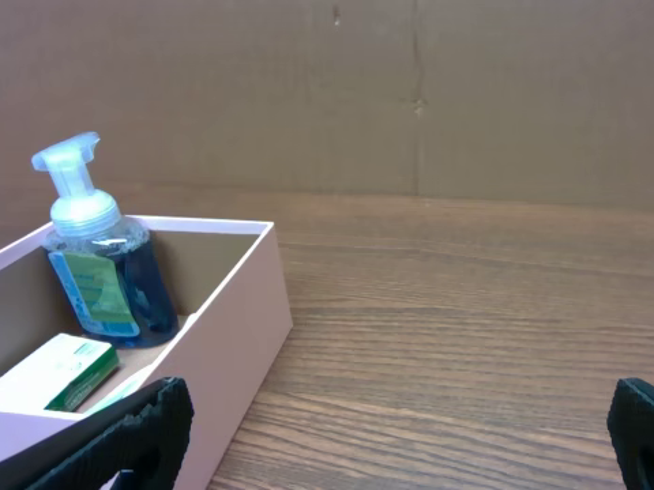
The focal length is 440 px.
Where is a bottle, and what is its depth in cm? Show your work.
Location: (100, 245)
Edges: (51, 147), (147, 346)
Apparent size = sqrt((147 - 51)^2 + (346 - 147)^2) = 221 px
True size: about 16.9 cm
Depth = focal length * true size / apparent size = 440 * 16.9 / 221 = 33.6 cm
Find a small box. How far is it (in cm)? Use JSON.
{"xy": [217, 253], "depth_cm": 36.5}
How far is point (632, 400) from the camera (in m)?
0.086
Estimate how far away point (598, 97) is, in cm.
52.8
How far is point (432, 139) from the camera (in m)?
0.592
